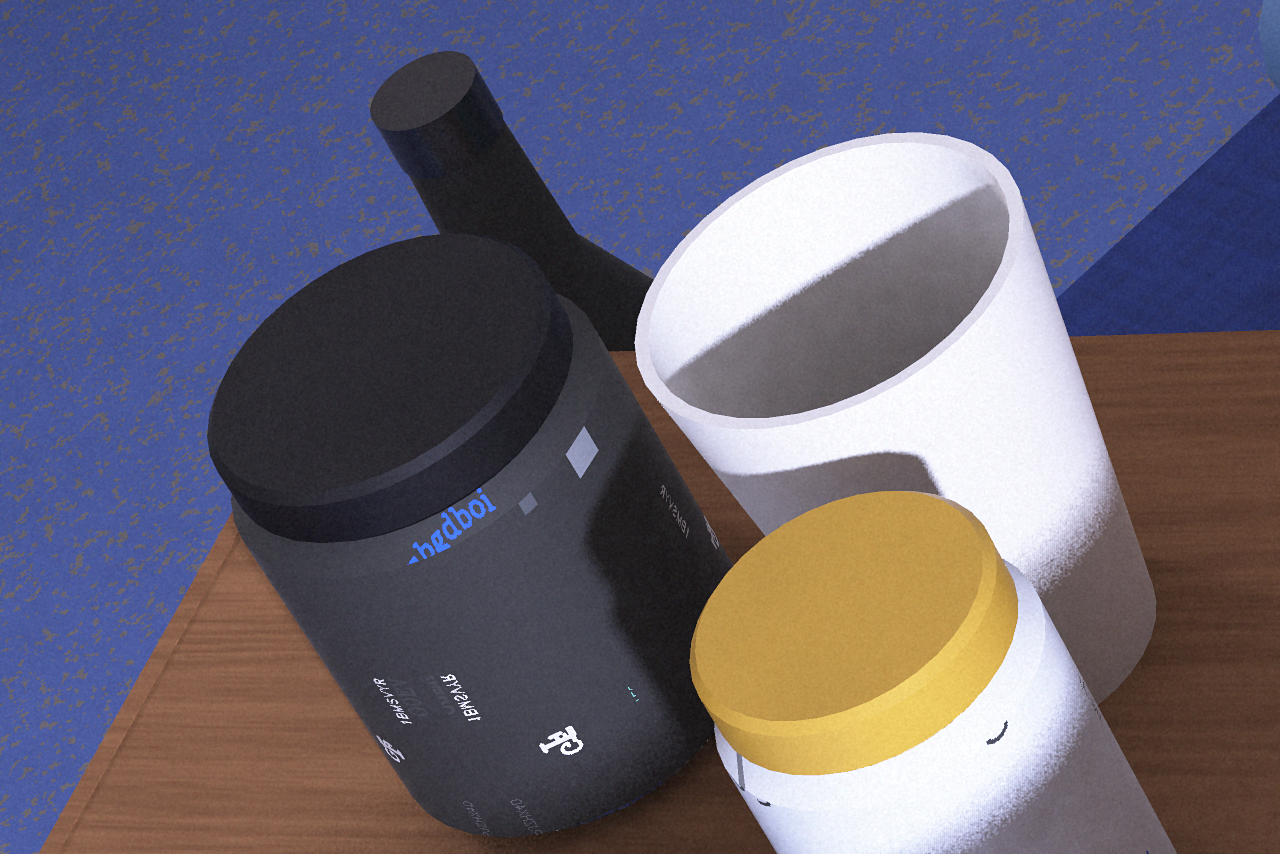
What's the camera's distance to the cup at (860, 311)?
About 1.137 metres.
How far apart, point to point, are the jar at (474, 532) and point (399, 237)?
About 2.189 metres.
In this image, is point (367, 587) over 1.7 metres away from the camera?
Nope.
How far is the cup at (860, 311) located from point (385, 385)?
About 0.101 metres.
Please give distance of point (352, 627) from point (972, 567).
About 0.171 metres.
